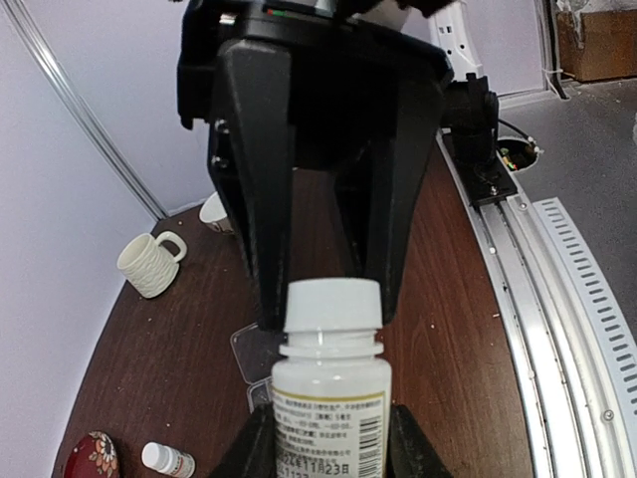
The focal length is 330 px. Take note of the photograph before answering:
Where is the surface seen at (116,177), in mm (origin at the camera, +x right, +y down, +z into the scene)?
(-550, -186, 744)

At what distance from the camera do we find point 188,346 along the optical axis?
0.453 meters

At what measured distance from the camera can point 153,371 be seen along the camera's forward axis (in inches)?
17.46

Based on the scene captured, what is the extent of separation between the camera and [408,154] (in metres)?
0.098

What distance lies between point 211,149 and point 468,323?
29.9cm

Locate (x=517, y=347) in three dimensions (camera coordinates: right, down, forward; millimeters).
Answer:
(182, 94, 278)

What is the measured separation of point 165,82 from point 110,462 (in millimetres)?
719

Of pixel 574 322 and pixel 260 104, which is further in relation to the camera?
pixel 574 322

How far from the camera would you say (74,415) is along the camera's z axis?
1.441ft

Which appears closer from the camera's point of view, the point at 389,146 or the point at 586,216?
the point at 389,146

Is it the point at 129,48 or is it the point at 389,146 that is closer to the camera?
the point at 389,146

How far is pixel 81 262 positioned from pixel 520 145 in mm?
882

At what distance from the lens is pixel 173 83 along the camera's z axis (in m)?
0.612

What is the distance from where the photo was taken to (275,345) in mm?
397

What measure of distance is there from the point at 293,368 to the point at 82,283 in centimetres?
73.0

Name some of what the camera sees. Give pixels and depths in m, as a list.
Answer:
- white ribbed mug (150, 265): 0.543 m
- cap (333, 304): 0.080 m
- box (254, 349): 0.404 m

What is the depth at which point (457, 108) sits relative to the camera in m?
0.380

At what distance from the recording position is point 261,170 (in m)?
0.081
